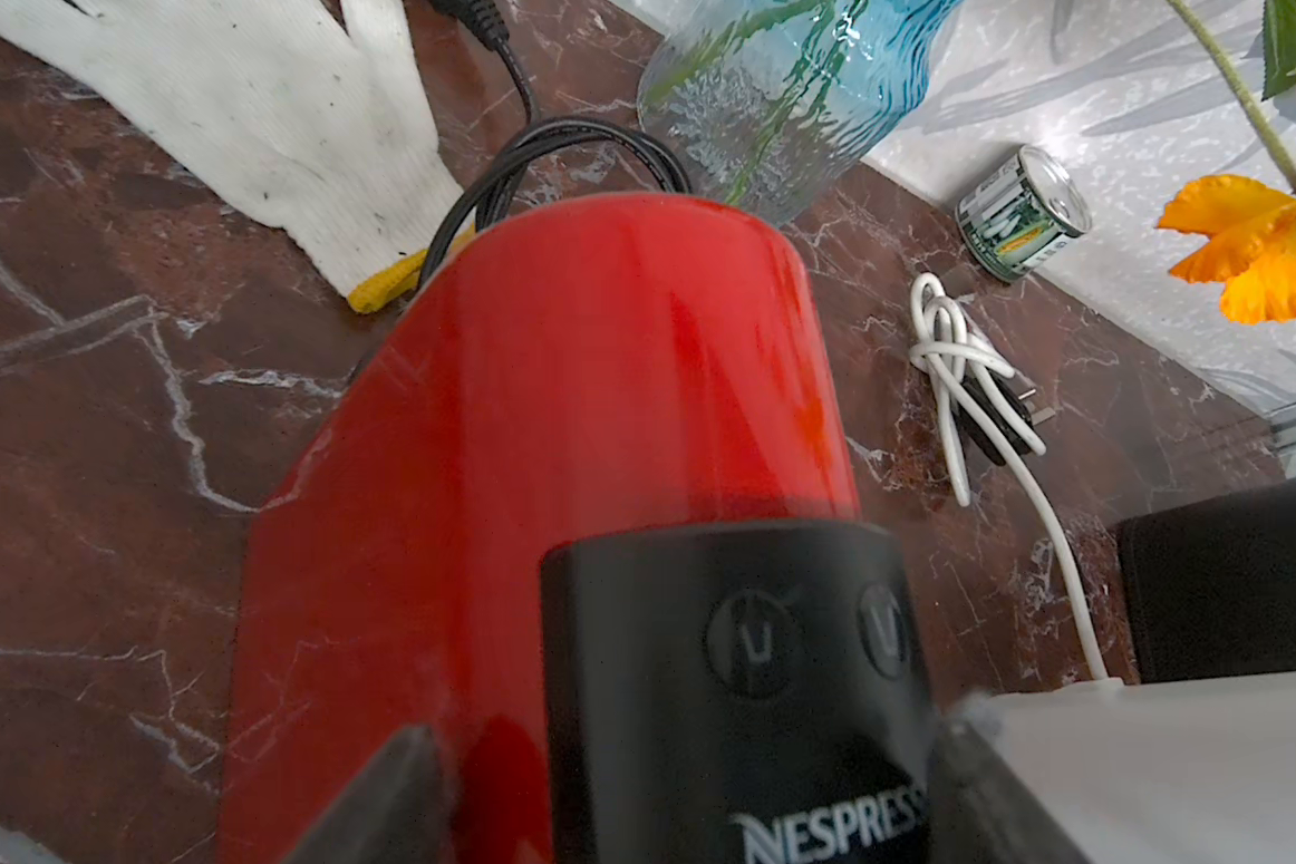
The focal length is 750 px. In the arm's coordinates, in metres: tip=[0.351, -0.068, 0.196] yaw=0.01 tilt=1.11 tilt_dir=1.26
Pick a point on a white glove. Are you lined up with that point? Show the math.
White glove: pixel (282, 106)
Spot straight below the gripper: (356, 801)
Error right in the image ≈ -0.080 m
Error up in the image ≈ 0.228 m
Image right, in the arm's axes = (cos(yaw), sin(yaw)) = (cos(0.01), sin(0.01)) = (1.000, 0.010)
Image up, in the arm's axes = (-sin(yaw), cos(yaw)) = (-0.010, 1.000)
Move = error right × image right + error up × image up = -0.080 × (1.000, 0.010) + 0.228 × (-0.010, 1.000) = (-0.082, 0.227) m
Target = tip + move = (0.351, -0.068) + (-0.082, 0.227) = (0.269, 0.159) m
Length of the move = √((-0.082)² + 0.227²) = 0.241 m
Lined up (within 0.02 m)? 0.241 ≥ 0.02, so no
